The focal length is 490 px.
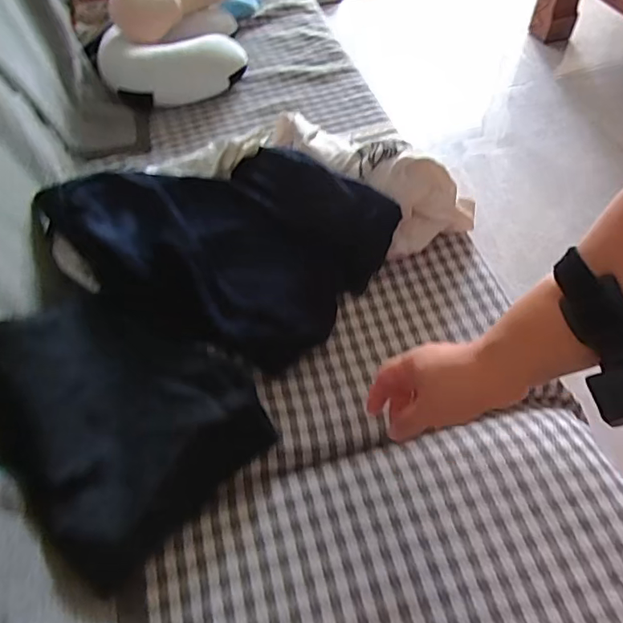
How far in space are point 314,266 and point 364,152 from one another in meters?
0.158

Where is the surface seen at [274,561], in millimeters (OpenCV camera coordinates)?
(-34, 229, 446)

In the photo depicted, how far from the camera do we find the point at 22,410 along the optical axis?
0.411 metres

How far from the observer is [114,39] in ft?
2.886

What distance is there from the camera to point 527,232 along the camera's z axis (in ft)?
4.060

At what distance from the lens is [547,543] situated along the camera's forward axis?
44.2 cm

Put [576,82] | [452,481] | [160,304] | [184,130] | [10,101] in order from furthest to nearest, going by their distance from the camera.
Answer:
[576,82]
[184,130]
[10,101]
[160,304]
[452,481]

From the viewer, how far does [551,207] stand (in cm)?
130.4

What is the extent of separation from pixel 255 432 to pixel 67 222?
34.4cm

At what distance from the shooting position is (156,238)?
1.861 ft

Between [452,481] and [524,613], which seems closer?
[524,613]

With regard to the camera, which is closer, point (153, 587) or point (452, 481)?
point (153, 587)

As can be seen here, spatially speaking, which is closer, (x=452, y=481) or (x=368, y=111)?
(x=452, y=481)

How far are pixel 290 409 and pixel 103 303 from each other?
0.233 meters

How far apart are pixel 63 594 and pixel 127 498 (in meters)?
0.085

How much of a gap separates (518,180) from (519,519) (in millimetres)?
1151

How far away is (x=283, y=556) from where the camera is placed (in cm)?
44.9

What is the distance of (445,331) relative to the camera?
1.894 ft

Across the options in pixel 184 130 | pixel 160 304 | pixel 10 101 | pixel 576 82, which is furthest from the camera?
pixel 576 82

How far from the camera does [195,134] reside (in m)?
0.847

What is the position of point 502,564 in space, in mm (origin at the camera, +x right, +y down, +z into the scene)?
(170, 226, 435)

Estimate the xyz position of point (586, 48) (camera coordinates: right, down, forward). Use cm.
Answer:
(104.6, -100.0, 185.2)

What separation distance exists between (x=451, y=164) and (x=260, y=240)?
99.4 centimetres
